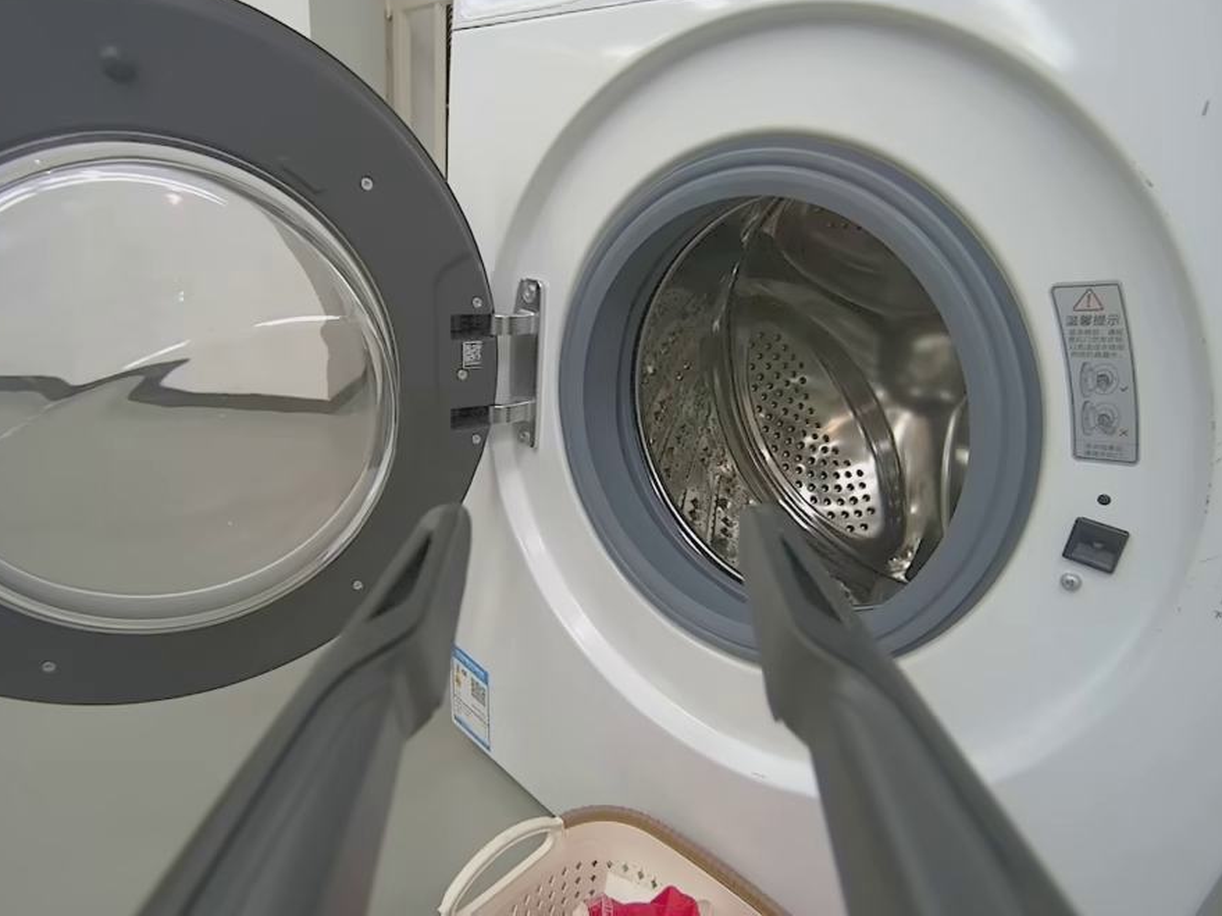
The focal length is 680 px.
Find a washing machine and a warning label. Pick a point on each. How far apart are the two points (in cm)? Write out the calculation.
Washing machine: at (926, 239), depth ~ 33.8 cm
Warning label: at (1087, 302), depth ~ 30.0 cm
Difference in the image plane ~ 6.5 cm
Depth difference = 33.8 - 30.0 = 3.8 cm
Straight-line distance = sqrt(difference in the image plane**2 + depth difference**2) = sqrt(6.5**2 + 3.8**2) = 7.5 cm
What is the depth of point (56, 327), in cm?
36.9
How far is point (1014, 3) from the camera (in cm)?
28.1
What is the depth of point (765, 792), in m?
0.455
